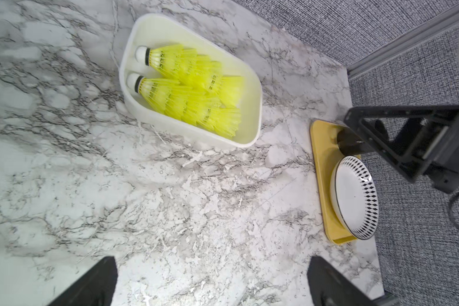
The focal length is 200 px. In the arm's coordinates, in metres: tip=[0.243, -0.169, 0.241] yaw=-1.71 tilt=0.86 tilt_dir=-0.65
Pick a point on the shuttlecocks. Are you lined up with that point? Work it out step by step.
Shuttlecocks: pixel (189, 90)
Going straight down, the gripper lands at: (131, 228)
Error right in the image: about 0.068 m
Error up in the image: about 0.206 m
Image right, in the arm's axes = (cos(yaw), sin(yaw)) = (cos(-1.71), sin(-1.71)) = (-0.139, -0.990)
Image up, in the arm's axes = (-sin(yaw), cos(yaw)) = (0.990, -0.139)
Move = error right * image right + error up * image up = 0.068 * (-0.139, -0.990) + 0.206 * (0.990, -0.139) = (0.194, -0.096) m
Target = tip + move = (0.243, -0.169) + (0.194, -0.096) = (0.437, -0.265) m
Length of the move = sqrt(0.194^2 + (-0.096)^2) = 0.216 m
Lined up (within 0.02 m)? 0.216 >= 0.02, so no
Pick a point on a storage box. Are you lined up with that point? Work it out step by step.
Storage box: pixel (256, 95)
Going straight down, the gripper lands at: (131, 228)
Error right in the image: about 0.196 m
Error up in the image: about 0.219 m
Image right, in the arm's axes = (cos(yaw), sin(yaw)) = (cos(-1.71), sin(-1.71)) = (-0.139, -0.990)
Image up, in the arm's axes = (-sin(yaw), cos(yaw)) = (0.990, -0.139)
Move = error right * image right + error up * image up = 0.196 * (-0.139, -0.990) + 0.219 * (0.990, -0.139) = (0.190, -0.224) m
Target = tip + move = (0.243, -0.169) + (0.190, -0.224) = (0.433, -0.393) m
Length of the move = sqrt(0.190^2 + (-0.224)^2) = 0.294 m
Lined up (within 0.02 m)? 0.294 >= 0.02, so no
